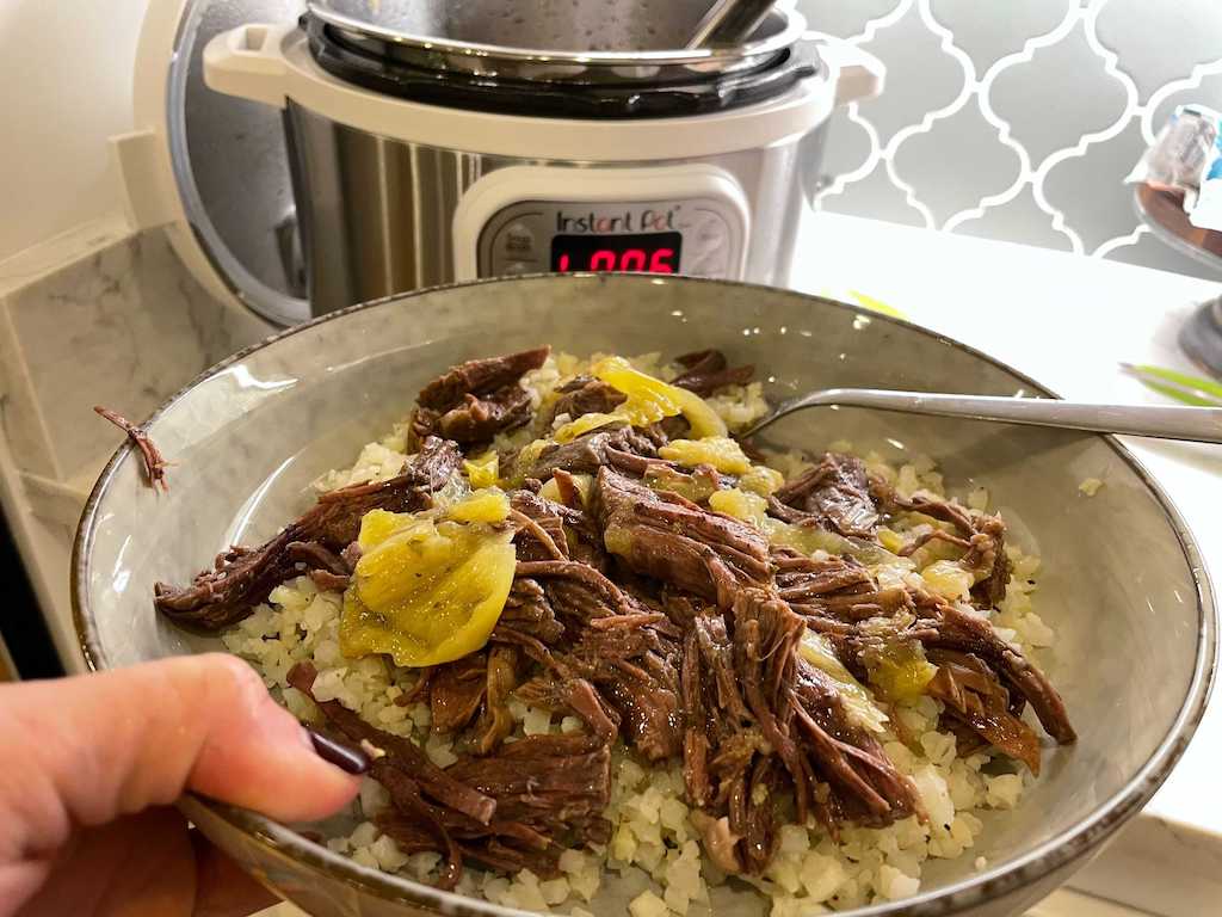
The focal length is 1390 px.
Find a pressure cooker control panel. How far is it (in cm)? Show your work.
Location: (604, 222)
Opposite edges: (455, 225), (748, 220)
Size in pixels = √((748 − 455)² + (225 − 220)²) = 293 px
Real size ≈ 14.2 cm
Distance = focal length × real size / size in pixels = 1390 × 14.2 / 293 = 67.4 cm
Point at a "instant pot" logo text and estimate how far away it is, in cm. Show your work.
Location: (617, 221)
Opposite edges: (556, 223), (673, 219)
Size in pixels = √((673 − 556)² + (223 − 219)²) = 117 px
Real size ≈ 5.7 cm
Distance = focal length × real size / size in pixels = 1390 × 5.7 / 117 = 67.7 cm
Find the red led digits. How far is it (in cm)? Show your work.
Location: (618, 253)
Opposite edges: (551, 253), (680, 252)
Size in pixels = √((680 − 551)² + (253 − 252)²) = 129 px
Real size ≈ 6.4 cm
Distance = focal length × real size / size in pixels = 1390 × 6.4 / 129 = 69.0 cm
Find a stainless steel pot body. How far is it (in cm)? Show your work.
Location: (424, 192)
Opposite edges: (300, 210), (809, 189)
Size in pixels = √((809 − 300)² + (210 − 189)²) = 509 px
Real size ≈ 25.5 cm
Distance = focal length × real size / size in pixels = 1390 × 25.5 / 509 = 69.6 cm
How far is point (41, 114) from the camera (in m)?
0.712
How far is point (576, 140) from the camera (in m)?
0.640
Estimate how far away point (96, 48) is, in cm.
73.6
